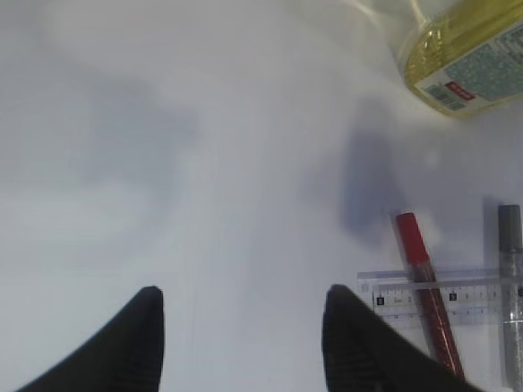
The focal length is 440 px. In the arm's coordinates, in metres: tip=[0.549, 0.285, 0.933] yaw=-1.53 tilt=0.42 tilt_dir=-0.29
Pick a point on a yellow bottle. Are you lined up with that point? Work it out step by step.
Yellow bottle: pixel (464, 66)
Going straight down, the gripper lands at: (204, 256)
Offset right in the image ≈ 0.142 m
Offset up in the image ≈ 0.111 m
Image right, in the arm's axes = (cos(yaw), sin(yaw)) = (cos(-1.53), sin(-1.53)) = (0.041, -0.999)
Image up, in the arm's axes = (-sin(yaw), cos(yaw)) = (0.999, 0.041)
Move = offset right × image right + offset up × image up = 0.142 × (0.041, -0.999) + 0.111 × (0.999, 0.041) = (0.117, -0.137) m
Target = tip + move = (0.549, 0.285) + (0.117, -0.137) = (0.666, 0.148) m
Length of the move = √(0.117² + (-0.137)²) = 0.180 m
Lined up (within 0.02 m)? 0.180 ≥ 0.02, so no
